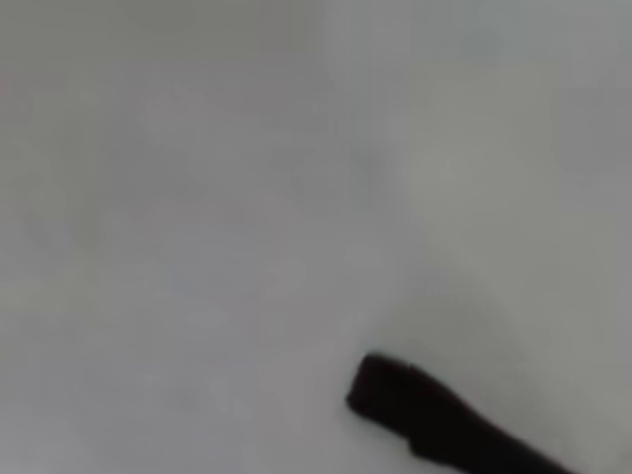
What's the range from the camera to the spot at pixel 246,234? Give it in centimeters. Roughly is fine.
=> Maybe 20 cm.
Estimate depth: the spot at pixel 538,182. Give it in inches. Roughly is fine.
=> 8 in from the camera.
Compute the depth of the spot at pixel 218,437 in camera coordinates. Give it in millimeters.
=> Approximately 197 mm.
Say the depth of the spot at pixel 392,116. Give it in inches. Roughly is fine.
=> The depth is 8 in.
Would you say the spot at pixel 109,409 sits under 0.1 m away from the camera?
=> no
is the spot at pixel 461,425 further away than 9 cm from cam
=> yes
